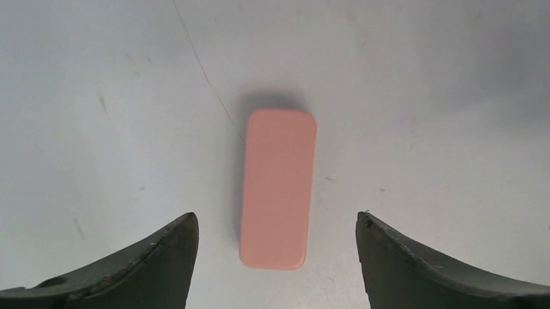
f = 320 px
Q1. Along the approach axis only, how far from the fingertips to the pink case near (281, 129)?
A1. 164 mm.

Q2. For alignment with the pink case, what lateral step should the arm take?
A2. Right by 4 mm.

